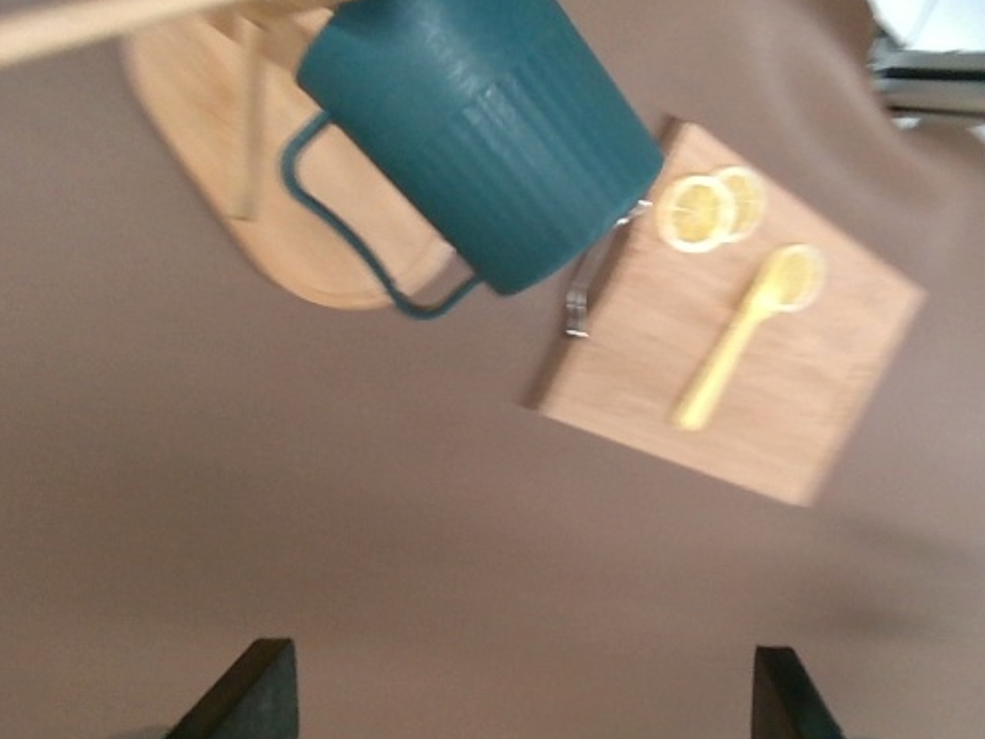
What is the separation between the fingertips and the dark teal cup?
(A) 0.08 m
(B) 0.11 m
(C) 0.06 m
(D) 0.16 m
Answer:
(D) 0.16 m
